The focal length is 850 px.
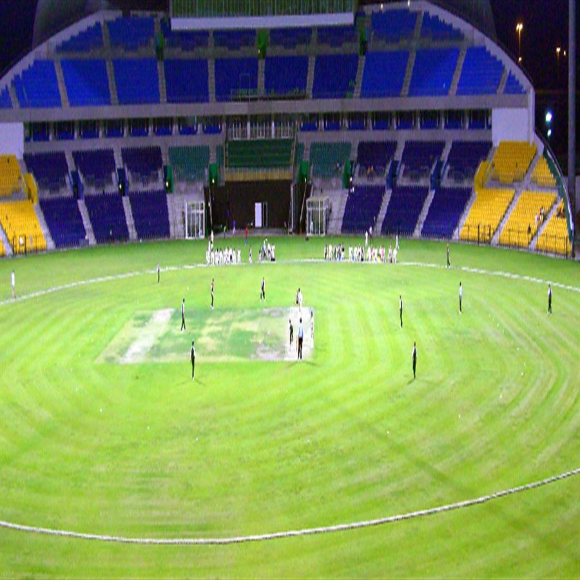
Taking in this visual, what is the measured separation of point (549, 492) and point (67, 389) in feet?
58.0

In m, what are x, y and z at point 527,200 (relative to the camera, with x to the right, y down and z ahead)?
(18.79, -7.11, 67.50)

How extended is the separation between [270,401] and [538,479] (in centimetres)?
1015

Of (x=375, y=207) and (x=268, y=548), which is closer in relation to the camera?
(x=268, y=548)

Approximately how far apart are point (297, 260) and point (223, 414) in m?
32.5

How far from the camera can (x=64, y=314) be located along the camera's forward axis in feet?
144

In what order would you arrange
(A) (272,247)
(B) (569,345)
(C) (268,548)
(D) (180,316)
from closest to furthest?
(C) (268,548)
(B) (569,345)
(D) (180,316)
(A) (272,247)

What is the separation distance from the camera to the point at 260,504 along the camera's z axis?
21516 millimetres

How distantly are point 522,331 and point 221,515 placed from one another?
2134cm

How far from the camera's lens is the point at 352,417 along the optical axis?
2772 centimetres

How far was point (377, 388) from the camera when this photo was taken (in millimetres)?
30500

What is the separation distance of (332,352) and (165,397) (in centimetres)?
811

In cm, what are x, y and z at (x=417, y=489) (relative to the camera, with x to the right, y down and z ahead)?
(330, 517, 2212)

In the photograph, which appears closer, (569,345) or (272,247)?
(569,345)

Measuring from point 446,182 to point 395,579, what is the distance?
59906mm

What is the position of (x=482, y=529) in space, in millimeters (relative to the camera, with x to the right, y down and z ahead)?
(4481, 5577, 19875)

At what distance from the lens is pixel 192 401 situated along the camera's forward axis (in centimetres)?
2969

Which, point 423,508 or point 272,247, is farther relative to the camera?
point 272,247

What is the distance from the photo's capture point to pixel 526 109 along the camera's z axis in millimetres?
73375

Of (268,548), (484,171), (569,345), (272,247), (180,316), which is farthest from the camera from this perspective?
(484,171)

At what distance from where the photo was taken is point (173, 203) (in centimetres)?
7656

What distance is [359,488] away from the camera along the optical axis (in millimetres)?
22297

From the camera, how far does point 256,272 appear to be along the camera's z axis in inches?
2181
